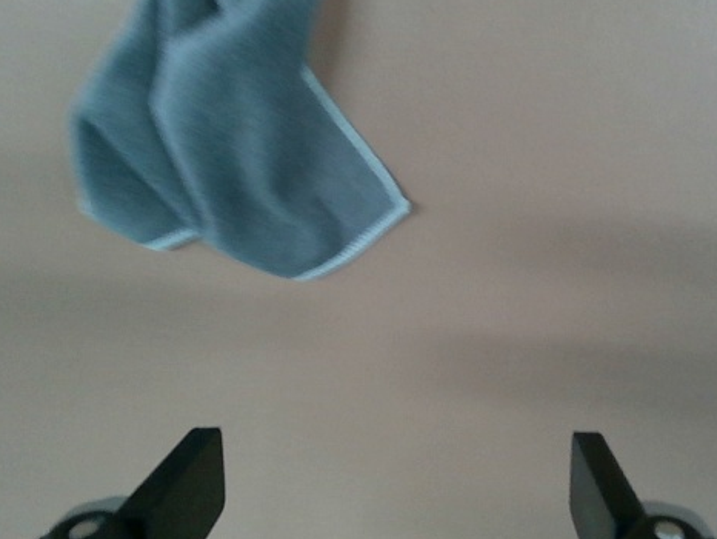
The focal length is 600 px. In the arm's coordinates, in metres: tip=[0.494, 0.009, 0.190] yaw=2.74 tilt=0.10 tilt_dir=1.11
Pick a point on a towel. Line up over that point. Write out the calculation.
Towel: pixel (208, 134)
Where the gripper would land: (422, 258)
Error right in the image ≈ -0.106 m
Error up in the image ≈ 0.076 m
Image right, in the arm's axes = (cos(yaw), sin(yaw)) = (cos(2.74), sin(2.74)) = (-0.920, 0.391)
Image up, in the arm's axes = (-sin(yaw), cos(yaw)) = (-0.391, -0.920)
Move = error right × image right + error up × image up = -0.106 × (-0.920, 0.391) + 0.076 × (-0.391, -0.920) = (0.068, -0.111) m
Goal = tip + move = (0.494, 0.009) + (0.068, -0.111) = (0.562, -0.102) m
Length of the move = √(0.068² + (-0.111)²) = 0.130 m
Lined up to begin with (within 0.02 m)? 0.130 ≥ 0.02, so no
